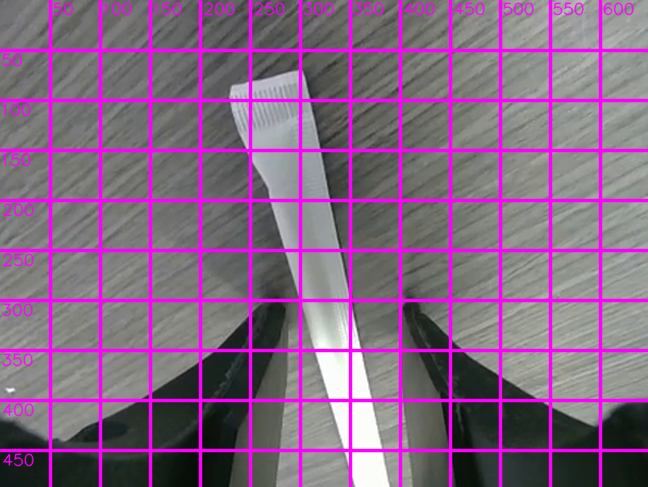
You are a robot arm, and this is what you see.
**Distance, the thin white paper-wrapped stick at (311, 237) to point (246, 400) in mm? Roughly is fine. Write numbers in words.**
forty-eight millimetres

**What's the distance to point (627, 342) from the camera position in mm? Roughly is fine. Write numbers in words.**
one hundred fifty-one millimetres

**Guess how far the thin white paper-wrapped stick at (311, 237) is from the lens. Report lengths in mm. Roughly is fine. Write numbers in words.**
one hundred thirty-two millimetres

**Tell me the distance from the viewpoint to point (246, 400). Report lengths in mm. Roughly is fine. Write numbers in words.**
ninety-two millimetres

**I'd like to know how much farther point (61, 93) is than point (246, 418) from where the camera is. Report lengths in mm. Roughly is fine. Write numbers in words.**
twenty-one millimetres

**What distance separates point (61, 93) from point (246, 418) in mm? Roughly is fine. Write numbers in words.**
seventy millimetres

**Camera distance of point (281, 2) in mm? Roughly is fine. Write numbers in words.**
ninety-eight millimetres

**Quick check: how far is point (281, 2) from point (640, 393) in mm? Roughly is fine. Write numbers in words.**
one hundred forty-seven millimetres

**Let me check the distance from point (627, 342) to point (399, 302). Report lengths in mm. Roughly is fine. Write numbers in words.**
sixty-three millimetres

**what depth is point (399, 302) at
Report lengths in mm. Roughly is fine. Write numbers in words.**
one hundred forty-six millimetres

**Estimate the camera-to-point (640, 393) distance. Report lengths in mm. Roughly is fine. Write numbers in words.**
one hundred sixty-six millimetres

